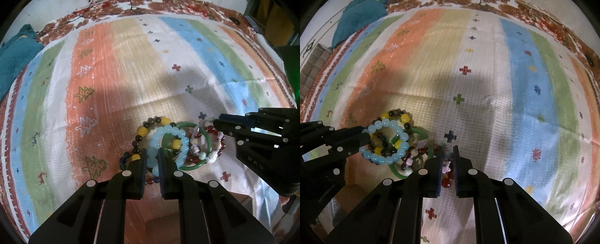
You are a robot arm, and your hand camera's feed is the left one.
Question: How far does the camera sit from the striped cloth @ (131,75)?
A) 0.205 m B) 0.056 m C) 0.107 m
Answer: A) 0.205 m

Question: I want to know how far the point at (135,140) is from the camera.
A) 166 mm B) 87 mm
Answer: A) 166 mm

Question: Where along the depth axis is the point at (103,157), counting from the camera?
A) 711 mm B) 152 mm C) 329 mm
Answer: B) 152 mm

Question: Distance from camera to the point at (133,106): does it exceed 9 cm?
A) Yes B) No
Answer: A) Yes

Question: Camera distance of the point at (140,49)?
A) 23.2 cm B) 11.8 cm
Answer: A) 23.2 cm

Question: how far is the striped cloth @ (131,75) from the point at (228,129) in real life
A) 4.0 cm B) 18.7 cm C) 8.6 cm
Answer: B) 18.7 cm

